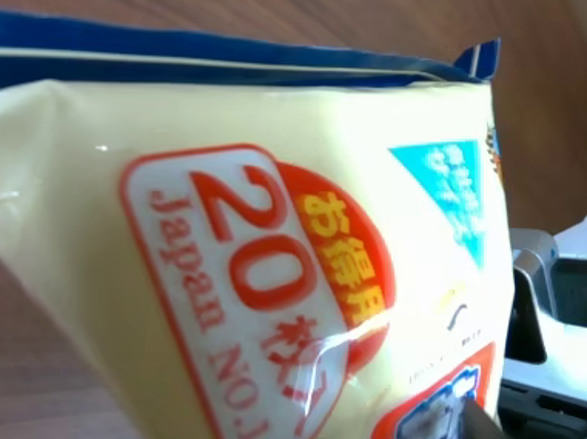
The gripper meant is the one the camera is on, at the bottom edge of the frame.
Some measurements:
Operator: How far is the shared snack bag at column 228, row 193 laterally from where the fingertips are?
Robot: 0.7 in left
